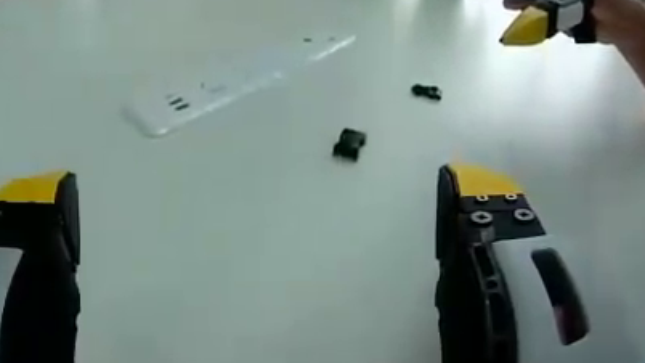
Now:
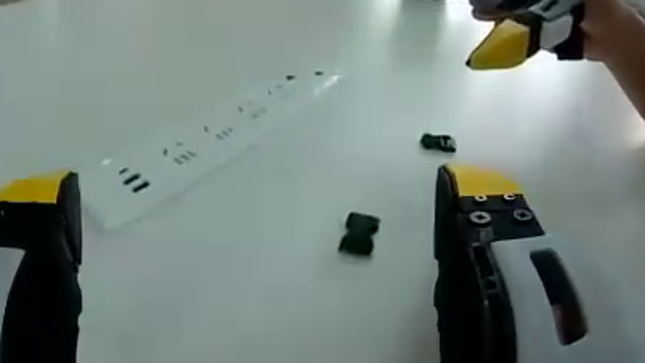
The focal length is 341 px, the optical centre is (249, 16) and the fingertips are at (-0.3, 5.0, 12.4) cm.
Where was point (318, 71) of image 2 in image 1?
[331, 37]
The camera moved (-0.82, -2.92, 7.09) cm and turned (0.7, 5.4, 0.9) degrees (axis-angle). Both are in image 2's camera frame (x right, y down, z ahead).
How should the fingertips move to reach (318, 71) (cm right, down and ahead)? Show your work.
Match in image 1: (331, 37)
Lens distortion: small
With the camera's turn undone = (331, 37) rotated by (-0.7, -5.4, -0.9) degrees = (298, 40)
Shift in y = 40 - 71 = -31 px
Pixels from centre = 40 - 16 = 24 px
Depth = (focal length * move down - pixels from centre * move ahead) / shift = (341 * (-2.92) - 24 * 7.09) / (-31) = (-995.72 - 170.16) / (-31) = -1165.88 / (-31) = 37.6 cm
Right of the camera ~ 7.8 cm
Down from the camera ~ 6.2 cm
Offset = (right, down, depth) - fingertips = (7.8, 6.2, 37.6) - (-0.3, 5.0, 12.4) = (8.1, 1.2, 25.2) cm
Between the fingers? no
